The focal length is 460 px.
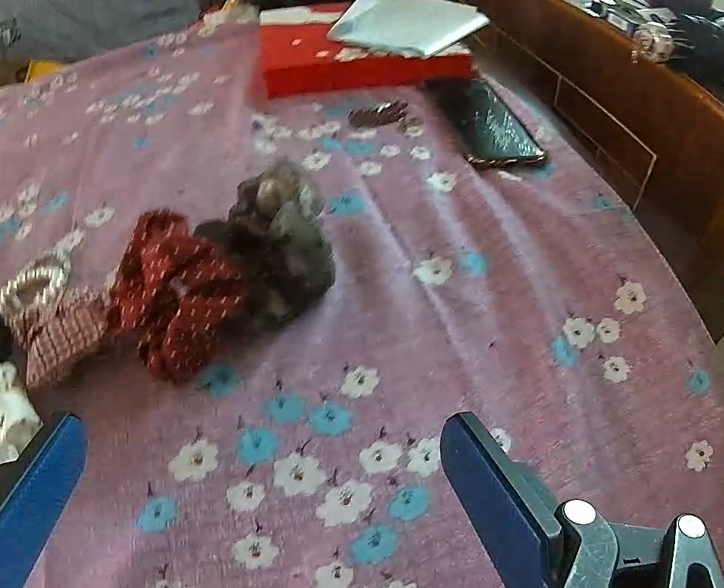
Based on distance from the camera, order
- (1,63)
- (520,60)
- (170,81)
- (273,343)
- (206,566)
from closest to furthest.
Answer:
(206,566), (273,343), (170,81), (520,60), (1,63)

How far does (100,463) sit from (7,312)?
6.41 inches

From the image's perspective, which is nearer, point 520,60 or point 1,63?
point 520,60

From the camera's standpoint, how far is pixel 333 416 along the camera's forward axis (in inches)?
9.33

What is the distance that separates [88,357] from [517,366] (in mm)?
264

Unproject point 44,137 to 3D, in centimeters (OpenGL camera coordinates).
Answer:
(-38.3, 19.8, -43.6)

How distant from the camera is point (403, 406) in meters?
0.241

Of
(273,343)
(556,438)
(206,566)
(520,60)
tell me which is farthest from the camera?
(520,60)

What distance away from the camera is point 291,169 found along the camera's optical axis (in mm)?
262

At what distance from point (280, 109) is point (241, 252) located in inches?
9.36

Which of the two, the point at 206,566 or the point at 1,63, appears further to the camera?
the point at 1,63

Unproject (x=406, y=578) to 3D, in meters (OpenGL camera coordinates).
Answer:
(0.027, -0.132, -0.185)

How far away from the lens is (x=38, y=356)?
0.695 feet

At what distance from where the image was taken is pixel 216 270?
234mm

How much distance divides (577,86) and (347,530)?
0.611 metres

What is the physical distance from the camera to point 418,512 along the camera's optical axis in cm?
20.5

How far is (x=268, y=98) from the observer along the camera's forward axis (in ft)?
1.469

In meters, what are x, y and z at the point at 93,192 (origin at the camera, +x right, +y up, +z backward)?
(-0.243, 0.095, -0.358)

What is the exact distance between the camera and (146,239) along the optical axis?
0.236 meters

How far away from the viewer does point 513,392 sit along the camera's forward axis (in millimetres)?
245

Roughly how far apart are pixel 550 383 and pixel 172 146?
1.257 feet

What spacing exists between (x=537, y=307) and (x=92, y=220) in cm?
35.2

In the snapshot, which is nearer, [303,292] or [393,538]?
[393,538]
